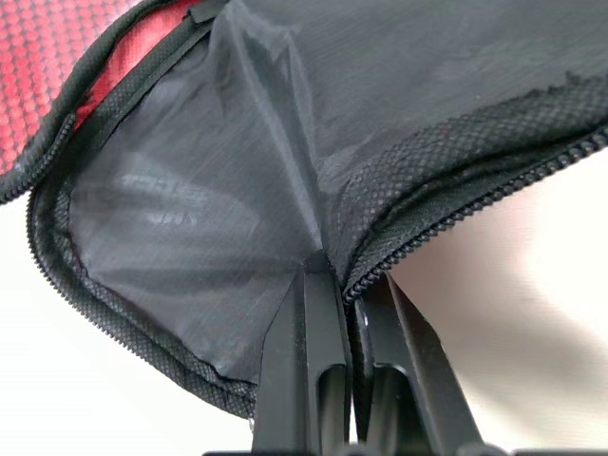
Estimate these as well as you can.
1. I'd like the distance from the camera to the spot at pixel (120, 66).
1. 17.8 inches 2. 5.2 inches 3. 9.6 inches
2
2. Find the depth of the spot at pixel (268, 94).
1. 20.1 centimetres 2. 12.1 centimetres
2
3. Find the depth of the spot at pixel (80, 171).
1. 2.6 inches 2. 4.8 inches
2
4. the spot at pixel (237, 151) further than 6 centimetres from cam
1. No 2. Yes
2
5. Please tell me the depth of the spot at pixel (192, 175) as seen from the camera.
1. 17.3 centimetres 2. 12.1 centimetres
2
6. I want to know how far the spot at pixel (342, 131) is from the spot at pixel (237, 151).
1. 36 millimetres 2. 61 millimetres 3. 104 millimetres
1
